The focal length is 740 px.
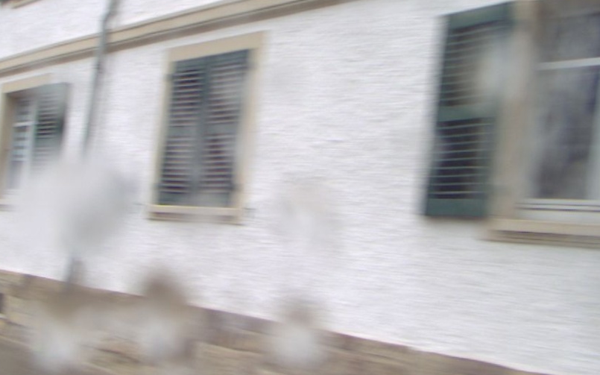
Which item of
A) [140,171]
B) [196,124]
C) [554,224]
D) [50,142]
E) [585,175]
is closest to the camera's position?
[554,224]

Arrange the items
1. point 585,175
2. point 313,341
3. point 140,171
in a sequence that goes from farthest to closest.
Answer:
point 140,171 → point 313,341 → point 585,175

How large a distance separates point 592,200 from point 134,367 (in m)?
4.87

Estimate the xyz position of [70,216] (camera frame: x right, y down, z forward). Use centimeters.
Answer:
(-292, 35, 915)

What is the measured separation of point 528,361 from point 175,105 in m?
4.64

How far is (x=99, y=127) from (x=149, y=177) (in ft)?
4.11

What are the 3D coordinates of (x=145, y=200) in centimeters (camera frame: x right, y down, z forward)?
(-174, 14, 821)

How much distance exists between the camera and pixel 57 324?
8.91 metres

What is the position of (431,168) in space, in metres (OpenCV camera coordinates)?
(1.01, -0.13, 5.84)

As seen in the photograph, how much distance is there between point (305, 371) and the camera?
20.3 ft

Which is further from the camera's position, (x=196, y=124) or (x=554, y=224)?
(x=196, y=124)

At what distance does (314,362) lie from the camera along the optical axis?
6.16m

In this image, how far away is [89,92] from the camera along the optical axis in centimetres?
929

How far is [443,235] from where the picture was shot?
18.9 ft

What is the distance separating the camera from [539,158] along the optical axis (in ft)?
18.5

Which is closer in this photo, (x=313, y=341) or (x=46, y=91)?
(x=313, y=341)

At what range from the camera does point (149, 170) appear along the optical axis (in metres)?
8.25

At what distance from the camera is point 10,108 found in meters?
10.9

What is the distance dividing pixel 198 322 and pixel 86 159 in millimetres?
2793

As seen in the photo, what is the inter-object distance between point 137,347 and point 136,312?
15.0 inches

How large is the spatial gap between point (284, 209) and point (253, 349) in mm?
1273

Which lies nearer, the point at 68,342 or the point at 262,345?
the point at 262,345

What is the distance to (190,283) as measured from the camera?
7.48 metres
